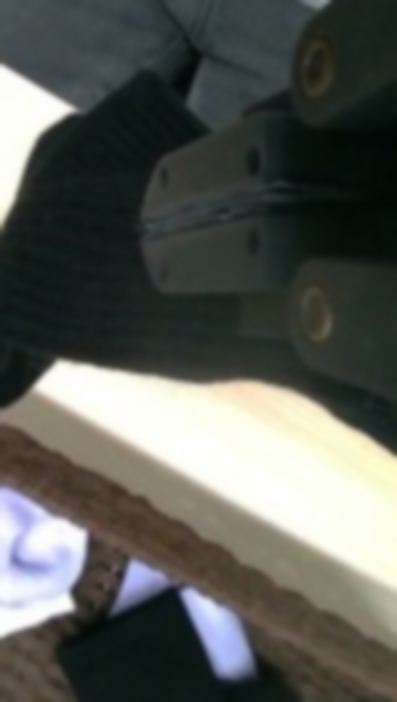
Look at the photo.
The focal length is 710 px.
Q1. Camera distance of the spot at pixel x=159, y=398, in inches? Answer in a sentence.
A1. It's roughly 16.7 in from the lens.

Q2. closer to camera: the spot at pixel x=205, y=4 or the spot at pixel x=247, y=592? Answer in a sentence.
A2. The spot at pixel x=247, y=592 is in front.

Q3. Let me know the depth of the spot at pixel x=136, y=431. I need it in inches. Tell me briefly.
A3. Depth: 16.5 in.

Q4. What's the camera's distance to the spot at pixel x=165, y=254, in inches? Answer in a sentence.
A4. I'd say 4.4 in.

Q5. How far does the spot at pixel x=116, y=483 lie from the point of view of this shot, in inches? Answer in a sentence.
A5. The spot at pixel x=116, y=483 sits about 16.2 in away.

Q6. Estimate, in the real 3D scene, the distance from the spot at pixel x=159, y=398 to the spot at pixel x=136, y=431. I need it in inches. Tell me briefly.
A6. About 0.9 in apart.

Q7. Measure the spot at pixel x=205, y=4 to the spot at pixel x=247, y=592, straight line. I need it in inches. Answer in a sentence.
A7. I'd say 16.7 in.

